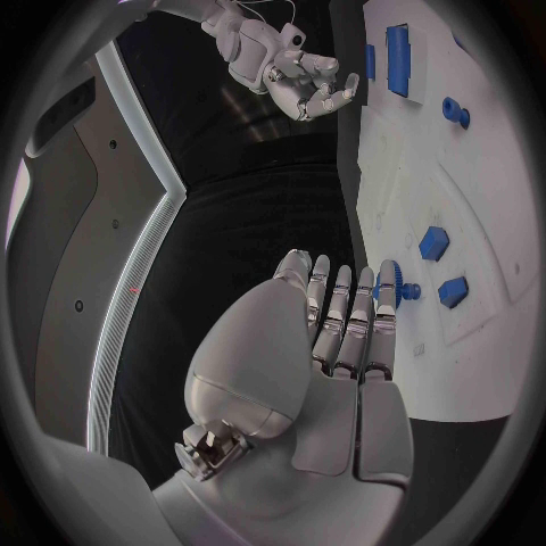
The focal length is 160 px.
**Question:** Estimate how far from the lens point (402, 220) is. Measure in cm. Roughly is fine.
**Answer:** 14cm.

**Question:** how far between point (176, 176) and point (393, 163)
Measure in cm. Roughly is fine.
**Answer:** 196cm.

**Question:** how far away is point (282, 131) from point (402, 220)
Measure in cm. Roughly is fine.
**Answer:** 119cm.

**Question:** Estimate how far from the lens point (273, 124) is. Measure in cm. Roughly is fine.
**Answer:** 96cm.

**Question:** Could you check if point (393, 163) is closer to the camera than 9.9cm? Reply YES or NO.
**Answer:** NO.

